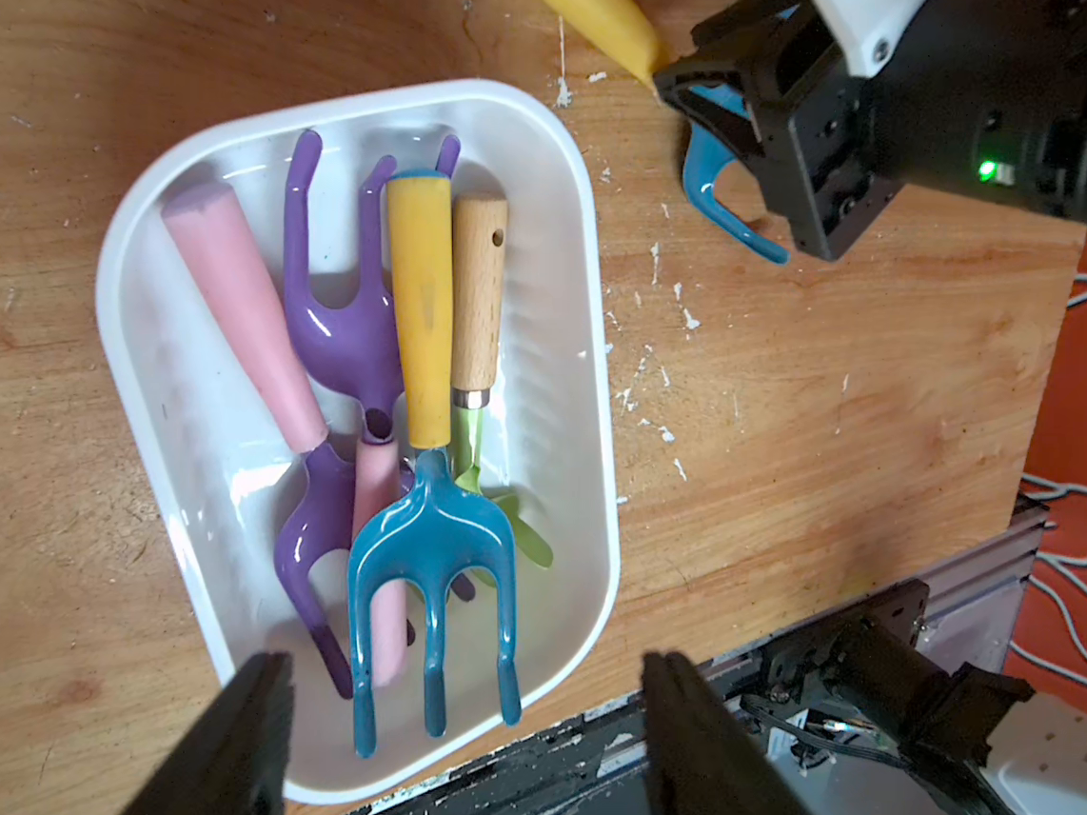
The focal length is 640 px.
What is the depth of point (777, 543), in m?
0.449
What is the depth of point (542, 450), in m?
0.308
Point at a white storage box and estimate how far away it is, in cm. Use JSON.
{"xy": [223, 467], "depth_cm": 26.0}
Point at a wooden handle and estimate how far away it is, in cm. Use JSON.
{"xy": [483, 212], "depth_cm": 25.9}
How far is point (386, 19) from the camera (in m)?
0.248
